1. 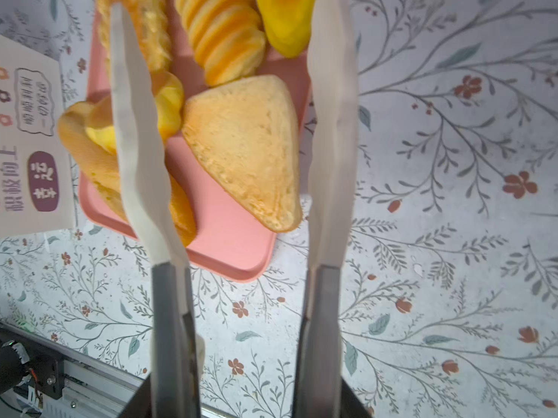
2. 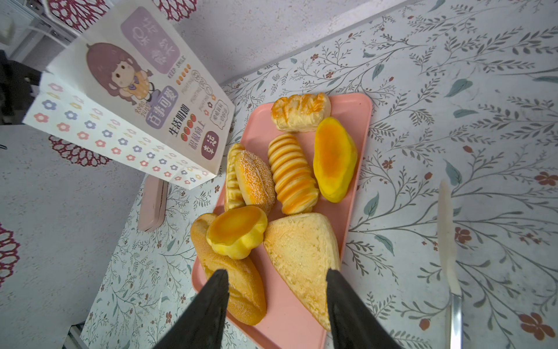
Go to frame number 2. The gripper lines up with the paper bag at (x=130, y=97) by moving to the left.
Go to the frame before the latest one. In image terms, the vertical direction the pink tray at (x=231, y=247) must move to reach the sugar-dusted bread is up.
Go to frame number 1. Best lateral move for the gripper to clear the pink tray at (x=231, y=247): right.
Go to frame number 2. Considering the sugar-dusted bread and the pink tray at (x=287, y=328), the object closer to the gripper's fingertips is the sugar-dusted bread.
